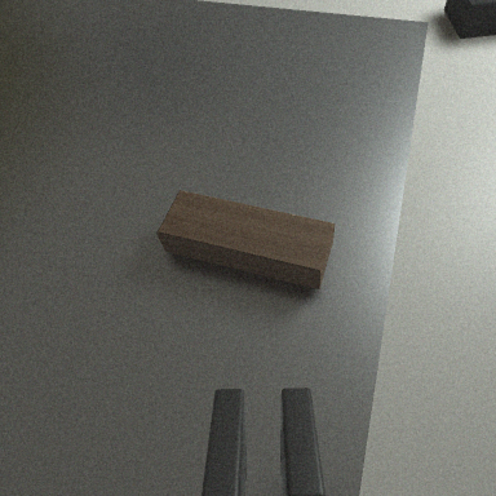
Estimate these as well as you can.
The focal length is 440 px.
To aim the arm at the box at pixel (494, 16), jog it 189 mm right and 93 mm up.
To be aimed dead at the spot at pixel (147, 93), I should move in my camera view up.
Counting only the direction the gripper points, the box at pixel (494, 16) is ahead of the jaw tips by 324 mm.
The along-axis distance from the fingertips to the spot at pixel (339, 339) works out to 118 mm.
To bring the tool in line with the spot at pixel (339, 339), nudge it right.
